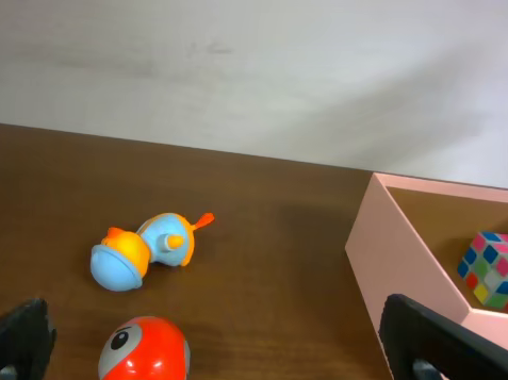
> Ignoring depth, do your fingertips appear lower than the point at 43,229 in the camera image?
Yes.
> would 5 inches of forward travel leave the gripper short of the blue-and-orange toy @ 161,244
yes
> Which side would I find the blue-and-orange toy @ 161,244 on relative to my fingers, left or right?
With the gripper as reference, the blue-and-orange toy @ 161,244 sits to the left.
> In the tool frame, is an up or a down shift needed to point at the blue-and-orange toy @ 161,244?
In the tool frame, the vertical direction toward the blue-and-orange toy @ 161,244 is down.
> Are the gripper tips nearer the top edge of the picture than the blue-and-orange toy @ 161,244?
No.
